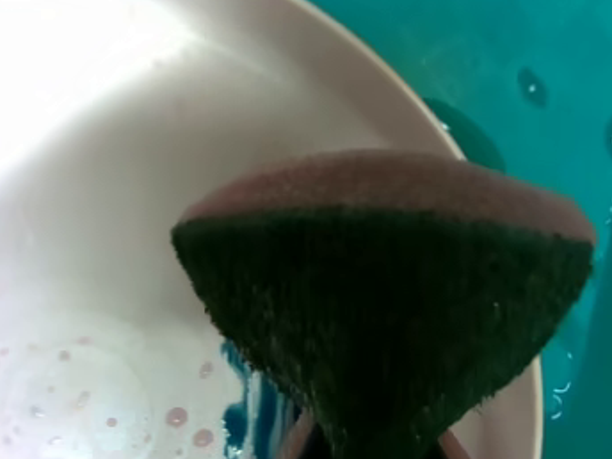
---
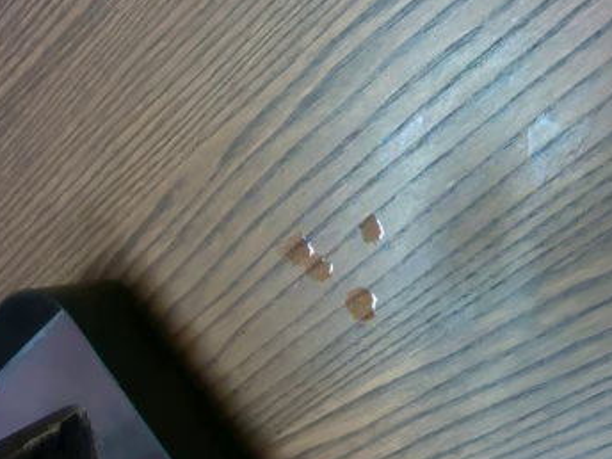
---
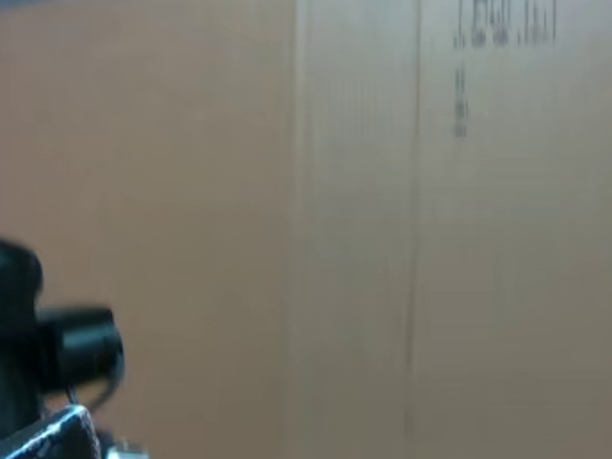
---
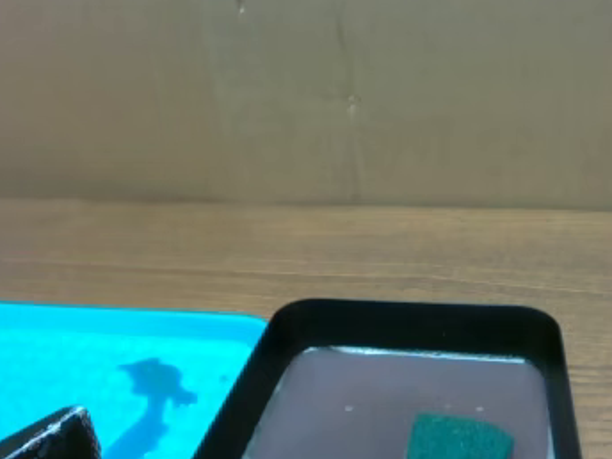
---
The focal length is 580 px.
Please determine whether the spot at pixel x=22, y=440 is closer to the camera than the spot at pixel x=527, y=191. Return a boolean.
true
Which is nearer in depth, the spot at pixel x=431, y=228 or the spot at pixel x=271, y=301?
the spot at pixel x=271, y=301
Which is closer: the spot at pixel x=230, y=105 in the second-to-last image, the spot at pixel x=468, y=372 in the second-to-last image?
the spot at pixel x=468, y=372 in the second-to-last image
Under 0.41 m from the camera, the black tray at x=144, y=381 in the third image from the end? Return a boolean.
true
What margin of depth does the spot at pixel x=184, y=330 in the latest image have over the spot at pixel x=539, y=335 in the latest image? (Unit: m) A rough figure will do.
0.10 m
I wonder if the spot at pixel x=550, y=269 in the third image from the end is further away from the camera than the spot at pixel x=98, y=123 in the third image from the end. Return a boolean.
false
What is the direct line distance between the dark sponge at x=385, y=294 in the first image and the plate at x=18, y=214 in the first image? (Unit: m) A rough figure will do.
0.09 m
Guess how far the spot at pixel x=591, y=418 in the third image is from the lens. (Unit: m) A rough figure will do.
0.55 m
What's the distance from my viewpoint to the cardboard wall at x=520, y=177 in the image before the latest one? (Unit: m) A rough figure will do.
0.59 m
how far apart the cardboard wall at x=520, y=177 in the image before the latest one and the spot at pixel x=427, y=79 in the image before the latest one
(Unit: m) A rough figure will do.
0.15 m
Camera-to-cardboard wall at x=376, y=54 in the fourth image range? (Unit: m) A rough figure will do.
0.57 m
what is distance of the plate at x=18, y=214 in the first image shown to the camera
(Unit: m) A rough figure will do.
0.12 m
